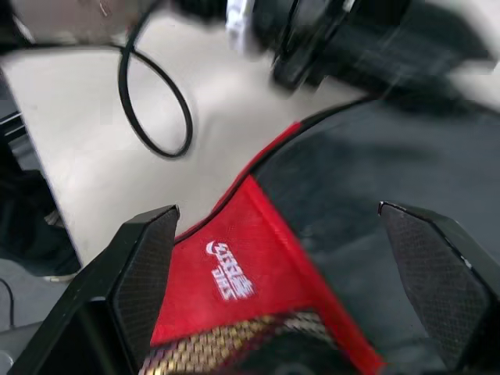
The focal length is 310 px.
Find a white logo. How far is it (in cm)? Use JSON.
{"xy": [230, 269], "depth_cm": 17.9}
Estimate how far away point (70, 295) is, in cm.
6.0
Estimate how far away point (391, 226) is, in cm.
9.8
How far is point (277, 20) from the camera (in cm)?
14.9
